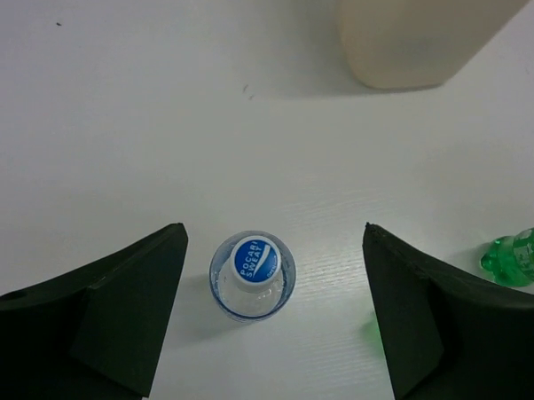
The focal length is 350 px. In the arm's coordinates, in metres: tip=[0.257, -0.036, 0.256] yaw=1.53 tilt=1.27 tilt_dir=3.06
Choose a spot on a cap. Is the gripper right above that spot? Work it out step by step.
Cap: pixel (255, 257)
Going straight down, the gripper lands at: (264, 251)
Offset right in the image ≈ -0.005 m
Offset up in the image ≈ -0.003 m
Image right, in the arm's axes = (cos(yaw), sin(yaw)) = (cos(1.53), sin(1.53)) = (0.041, 0.999)
Image up, in the arm's axes = (-sin(yaw), cos(yaw)) = (-0.999, 0.041)
Move = offset right × image right + offset up × image up = -0.005 × (0.041, 0.999) + (-0.003) × (-0.999, 0.041) = (0.003, -0.005) m
Target = tip + move = (0.257, -0.036) + (0.003, -0.005) = (0.260, -0.041) m
Distance to move = √(0.003² + (-0.005)²) = 0.006 m
Lined up (within 0.02 m)? 0.006 < 0.02, so yes
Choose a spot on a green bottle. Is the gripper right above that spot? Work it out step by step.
Green bottle: pixel (533, 255)
Going straight down, the gripper lands at: (264, 251)
Offset right in the image ≈ 0.287 m
Offset up in the image ≈ 0.031 m
Image right, in the arm's axes = (cos(yaw), sin(yaw)) = (cos(1.53), sin(1.53)) = (0.041, 0.999)
Image up, in the arm's axes = (-sin(yaw), cos(yaw)) = (-0.999, 0.041)
Move = offset right × image right + offset up × image up = 0.287 × (0.041, 0.999) + 0.031 × (-0.999, 0.041) = (-0.019, 0.288) m
Target = tip + move = (0.257, -0.036) + (-0.019, 0.288) = (0.238, 0.252) m
Distance to move = √((-0.019)² + 0.288²) = 0.289 m
Lined up (within 0.02 m)? 0.289 ≥ 0.02, so no
